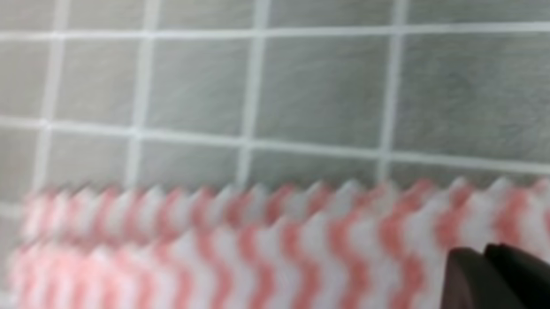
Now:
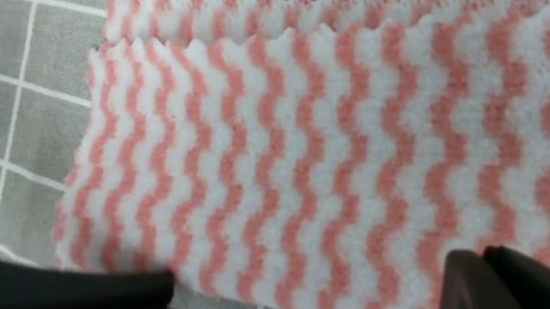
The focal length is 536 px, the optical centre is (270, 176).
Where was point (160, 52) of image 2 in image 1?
[72, 255]
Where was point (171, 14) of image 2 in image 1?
[84, 213]
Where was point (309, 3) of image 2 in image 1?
[212, 197]
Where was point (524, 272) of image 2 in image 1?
on the gripper
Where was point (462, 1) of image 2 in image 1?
[352, 194]
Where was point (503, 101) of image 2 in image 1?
[405, 298]
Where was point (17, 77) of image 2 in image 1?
out of view
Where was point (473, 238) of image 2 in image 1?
out of view
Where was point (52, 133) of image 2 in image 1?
out of view
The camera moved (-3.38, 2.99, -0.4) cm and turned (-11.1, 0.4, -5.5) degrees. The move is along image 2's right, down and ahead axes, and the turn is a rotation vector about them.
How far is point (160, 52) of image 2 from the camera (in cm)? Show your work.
In image 1: (72, 255)
Lens distortion: small
Without the rotation = (72, 255) rotated by (11.1, -0.4, 5.5) degrees = (67, 131)
Disparity in x = 67 - 160 = -93 px
Pixels from centre = 67 - 270 = -203 px
Depth = (focal length · move right - pixels from centre · move ahead) / disparity = (536 · (-3.38) - (-203) · (-0.4)) / (-93) = (-1811.68 - 81.2) / (-93) = -1892.88 / (-93) = 20.4 cm
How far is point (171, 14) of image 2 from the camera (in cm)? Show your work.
In image 1: (84, 213)
Lens distortion: small
Without the rotation = (84, 213) rotated by (11.1, -0.4, 5.5) degrees = (80, 90)
Disparity in x = 80 - 171 = -91 px
Pixels from centre = 80 - 270 = -190 px
Depth = (focal length · move right - pixels from centre · move ahead) / disparity = (536 · (-3.38) - (-190) · (-0.4)) / (-91) = (-1811.68 - 76) / (-91) = -1887.68 / (-91) = 20.7 cm
